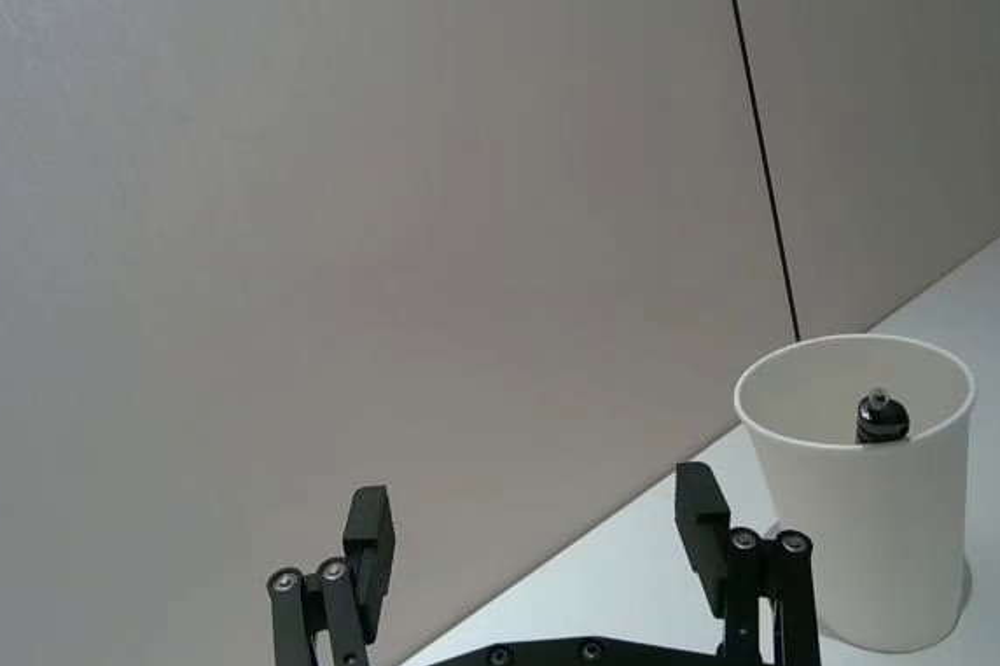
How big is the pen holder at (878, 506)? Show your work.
Physical size ≈ 13.2 cm
Opposite edges: (840, 636), (858, 334)
Apparent size = sqrt((858 - 840)^2 + (636 - 334)^2) = 303 px
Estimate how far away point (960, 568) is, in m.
0.282
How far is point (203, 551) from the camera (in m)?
0.301
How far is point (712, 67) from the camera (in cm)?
42.1
